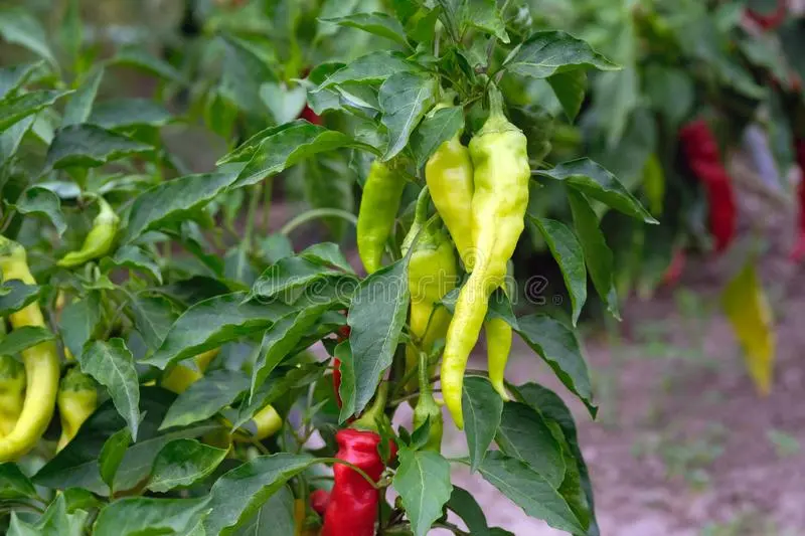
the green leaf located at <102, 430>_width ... 4 centimeters
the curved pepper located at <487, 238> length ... 16 centimeters
